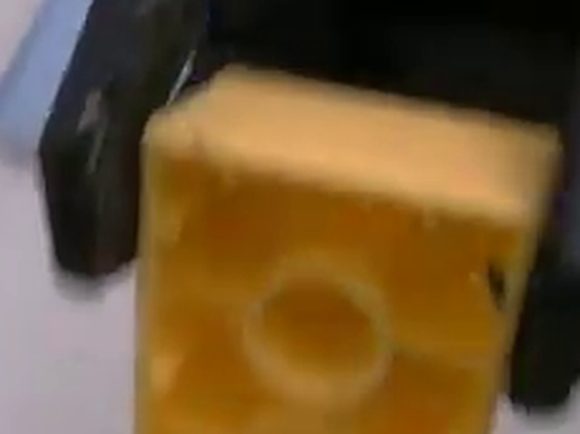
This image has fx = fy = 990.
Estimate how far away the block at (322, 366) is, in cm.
7.6
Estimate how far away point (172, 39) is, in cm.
7.7
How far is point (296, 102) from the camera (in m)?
0.079
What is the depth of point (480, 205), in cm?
6.6
